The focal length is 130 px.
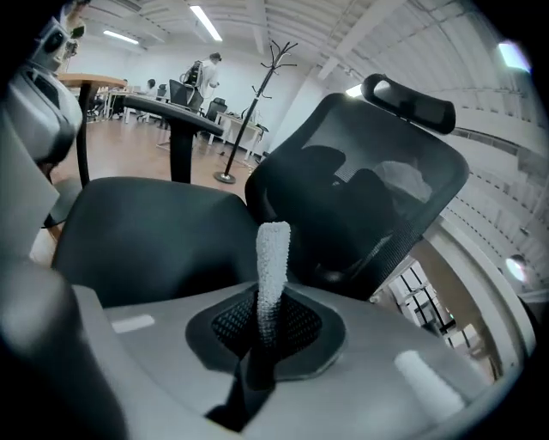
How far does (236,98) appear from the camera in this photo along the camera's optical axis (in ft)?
8.19

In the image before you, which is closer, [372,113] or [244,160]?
[372,113]

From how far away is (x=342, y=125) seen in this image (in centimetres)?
31.3

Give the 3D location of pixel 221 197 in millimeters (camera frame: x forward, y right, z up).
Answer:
(368, -151, 57)

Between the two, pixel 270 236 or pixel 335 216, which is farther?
pixel 335 216

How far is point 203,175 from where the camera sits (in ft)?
4.47

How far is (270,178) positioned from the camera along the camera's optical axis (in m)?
0.38

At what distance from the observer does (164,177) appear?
1002 millimetres

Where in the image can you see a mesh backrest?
[360, 198]

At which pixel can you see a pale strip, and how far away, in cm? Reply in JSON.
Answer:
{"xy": [272, 267], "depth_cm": 8.7}

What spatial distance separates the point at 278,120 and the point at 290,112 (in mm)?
367

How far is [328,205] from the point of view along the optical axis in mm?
287

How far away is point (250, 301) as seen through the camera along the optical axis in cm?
8.3

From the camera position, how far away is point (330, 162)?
11.93 inches

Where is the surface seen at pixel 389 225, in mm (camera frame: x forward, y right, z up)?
(211, 239, -19)

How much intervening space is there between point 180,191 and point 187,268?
0.658ft

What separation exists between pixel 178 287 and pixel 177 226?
11.7 cm

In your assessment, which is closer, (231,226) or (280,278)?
(280,278)

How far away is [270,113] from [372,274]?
367.9 centimetres
